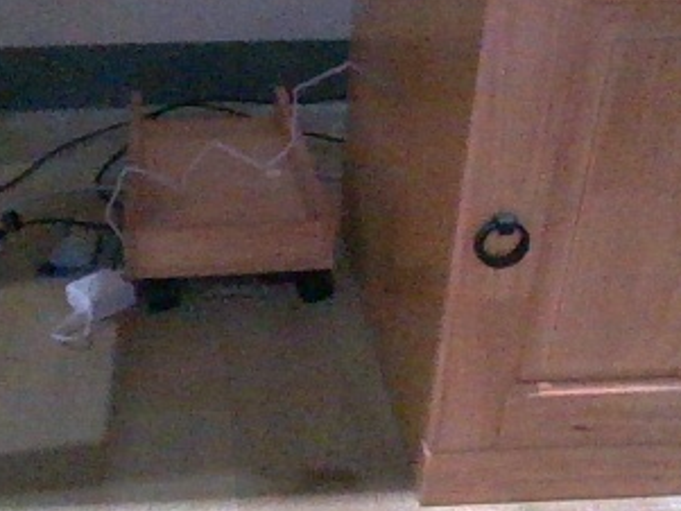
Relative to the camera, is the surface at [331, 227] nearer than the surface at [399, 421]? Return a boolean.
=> false
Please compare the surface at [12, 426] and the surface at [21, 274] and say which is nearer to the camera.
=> the surface at [12, 426]
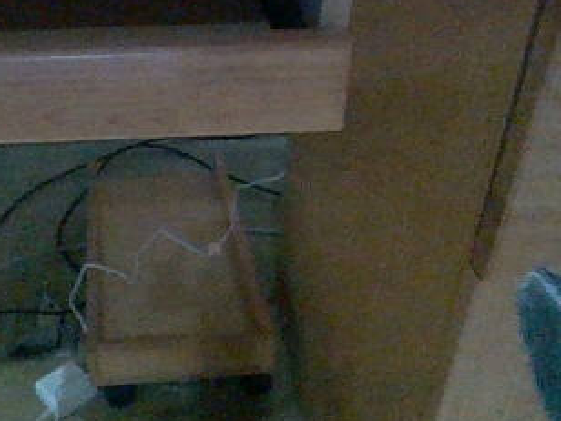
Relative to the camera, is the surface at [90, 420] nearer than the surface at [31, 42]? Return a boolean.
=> false
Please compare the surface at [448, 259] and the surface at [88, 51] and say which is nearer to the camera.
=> the surface at [88, 51]
